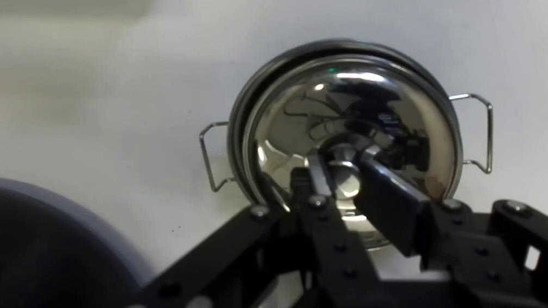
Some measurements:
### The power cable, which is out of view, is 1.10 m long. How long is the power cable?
The power cable is 1.10 m long.

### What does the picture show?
A black gripper is over a shiny metal pot and its lid on a whitish surface, with a dark round object at the lower left.

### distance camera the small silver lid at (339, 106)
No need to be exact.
16 centimeters

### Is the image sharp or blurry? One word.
Blurry

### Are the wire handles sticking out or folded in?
Sticking out

